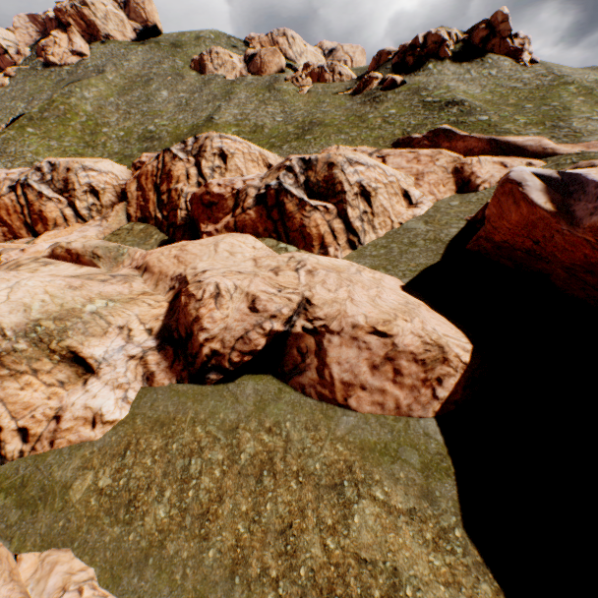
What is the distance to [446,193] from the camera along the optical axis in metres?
27.7

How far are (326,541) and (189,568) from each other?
4.35m

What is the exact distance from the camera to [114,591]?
9747mm

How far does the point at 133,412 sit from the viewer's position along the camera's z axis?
575 inches

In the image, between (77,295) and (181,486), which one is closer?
(181,486)

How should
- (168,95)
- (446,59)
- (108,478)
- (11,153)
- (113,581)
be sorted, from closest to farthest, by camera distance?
(113,581), (108,478), (11,153), (446,59), (168,95)

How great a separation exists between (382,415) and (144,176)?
34.8m

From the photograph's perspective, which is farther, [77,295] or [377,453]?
[77,295]

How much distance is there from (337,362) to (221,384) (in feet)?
18.6

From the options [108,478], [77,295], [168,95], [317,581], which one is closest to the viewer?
[317,581]

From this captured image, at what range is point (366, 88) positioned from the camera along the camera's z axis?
61207 millimetres

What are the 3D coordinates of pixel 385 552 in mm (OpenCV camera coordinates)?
(2573, 7567, 9370)

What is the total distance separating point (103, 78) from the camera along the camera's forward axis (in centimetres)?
7422

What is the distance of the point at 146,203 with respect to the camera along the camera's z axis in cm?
3341

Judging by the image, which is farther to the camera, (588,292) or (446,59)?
(446,59)

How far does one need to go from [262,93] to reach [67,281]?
6503 cm

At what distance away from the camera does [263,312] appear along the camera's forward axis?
14876mm

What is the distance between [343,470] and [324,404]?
9.47 feet

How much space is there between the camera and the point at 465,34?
198 feet

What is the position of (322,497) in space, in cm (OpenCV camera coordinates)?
(80, 685, 1086)

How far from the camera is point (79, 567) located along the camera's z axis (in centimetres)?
1030

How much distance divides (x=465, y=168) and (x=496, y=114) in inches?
814

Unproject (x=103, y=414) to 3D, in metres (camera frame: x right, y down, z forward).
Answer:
(-8.88, 5.27, 14.41)
